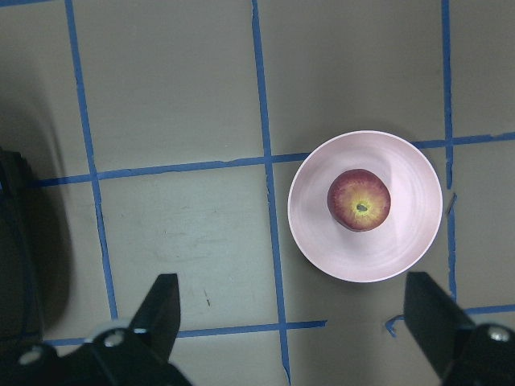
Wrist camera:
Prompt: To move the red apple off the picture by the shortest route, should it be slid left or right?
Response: right

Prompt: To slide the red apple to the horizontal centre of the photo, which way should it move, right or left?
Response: left

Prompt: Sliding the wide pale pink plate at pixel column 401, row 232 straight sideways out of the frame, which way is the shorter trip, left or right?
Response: right

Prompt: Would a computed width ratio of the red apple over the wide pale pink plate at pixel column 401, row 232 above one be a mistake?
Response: yes

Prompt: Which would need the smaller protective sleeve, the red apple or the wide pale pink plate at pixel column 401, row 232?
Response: the red apple

